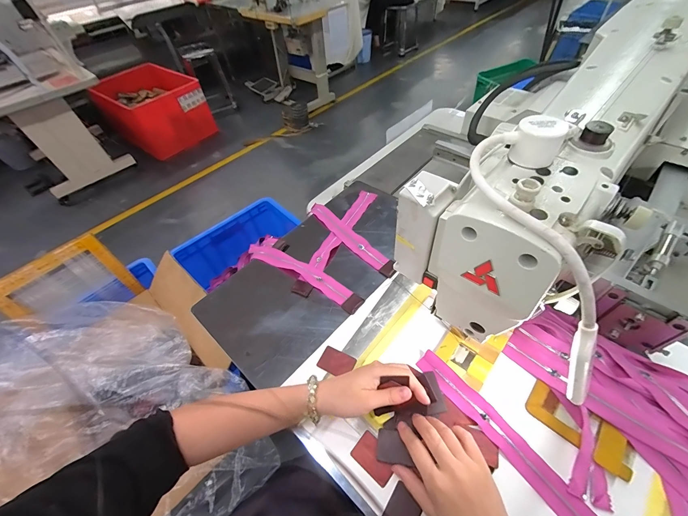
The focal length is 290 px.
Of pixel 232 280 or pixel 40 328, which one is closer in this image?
pixel 232 280

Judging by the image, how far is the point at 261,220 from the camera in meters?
1.047

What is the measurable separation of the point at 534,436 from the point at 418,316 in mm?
202

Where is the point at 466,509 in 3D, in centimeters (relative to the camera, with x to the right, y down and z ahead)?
(12.0, 24.8, 28.9)

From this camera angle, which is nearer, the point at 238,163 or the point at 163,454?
the point at 163,454

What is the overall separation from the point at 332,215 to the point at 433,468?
472 millimetres

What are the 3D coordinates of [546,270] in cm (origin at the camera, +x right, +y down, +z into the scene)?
(15.8, 1.0, 22.9)

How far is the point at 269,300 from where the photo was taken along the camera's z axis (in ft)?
1.702

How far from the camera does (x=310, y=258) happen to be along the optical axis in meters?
0.572

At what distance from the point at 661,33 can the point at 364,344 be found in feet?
2.057

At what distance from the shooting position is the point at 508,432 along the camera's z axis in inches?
14.41

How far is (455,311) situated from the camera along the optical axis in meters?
0.354

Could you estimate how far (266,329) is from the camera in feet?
1.598

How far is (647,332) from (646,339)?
0.051 feet

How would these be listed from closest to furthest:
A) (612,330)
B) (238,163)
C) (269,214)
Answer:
(612,330)
(269,214)
(238,163)

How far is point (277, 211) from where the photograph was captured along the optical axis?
1.049 metres

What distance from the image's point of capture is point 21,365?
610 mm

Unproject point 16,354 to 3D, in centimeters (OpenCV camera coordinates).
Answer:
(-68.8, 20.3, 61.8)

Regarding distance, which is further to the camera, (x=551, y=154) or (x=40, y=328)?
(x=40, y=328)

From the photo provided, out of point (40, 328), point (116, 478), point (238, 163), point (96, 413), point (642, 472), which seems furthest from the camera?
point (238, 163)

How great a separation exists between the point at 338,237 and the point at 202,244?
0.549 metres

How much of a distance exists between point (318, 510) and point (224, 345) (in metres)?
0.287

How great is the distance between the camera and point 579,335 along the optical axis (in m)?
0.245
